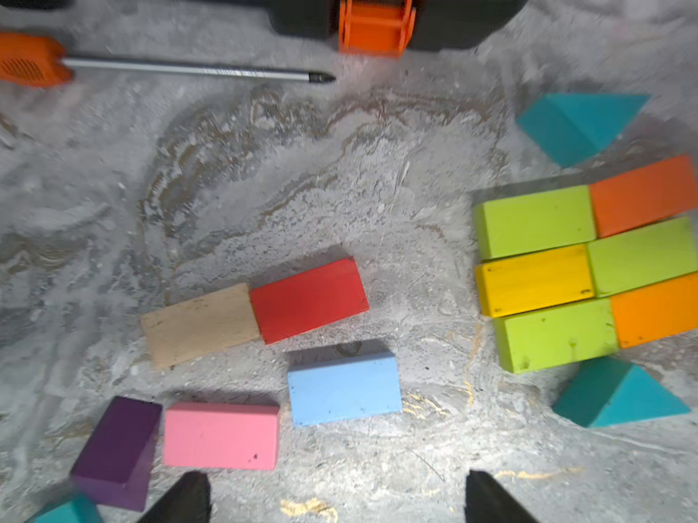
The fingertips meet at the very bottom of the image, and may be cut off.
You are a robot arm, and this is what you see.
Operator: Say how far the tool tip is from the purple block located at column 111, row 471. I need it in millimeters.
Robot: 145 mm.
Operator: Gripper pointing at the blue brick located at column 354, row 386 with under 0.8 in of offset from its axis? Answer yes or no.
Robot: No.
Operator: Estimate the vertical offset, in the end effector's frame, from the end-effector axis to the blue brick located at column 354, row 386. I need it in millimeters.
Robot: The up/down offset of the blue brick located at column 354, row 386 from the tool axis, in the gripper's own frame, is 40 mm down.
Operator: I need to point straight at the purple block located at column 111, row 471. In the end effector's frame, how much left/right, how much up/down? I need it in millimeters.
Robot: It's 115 mm left and 67 mm down.
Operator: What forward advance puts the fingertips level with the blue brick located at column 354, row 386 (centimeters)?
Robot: Around 8.7 cm forward.
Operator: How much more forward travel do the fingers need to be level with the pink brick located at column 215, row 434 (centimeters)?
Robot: Approx. 7.5 cm.
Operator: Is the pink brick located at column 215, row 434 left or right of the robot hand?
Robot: The pink brick located at column 215, row 434? left.
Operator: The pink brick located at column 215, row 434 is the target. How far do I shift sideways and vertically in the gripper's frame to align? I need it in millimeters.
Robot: The gripper should go 66 mm left and 61 mm down.
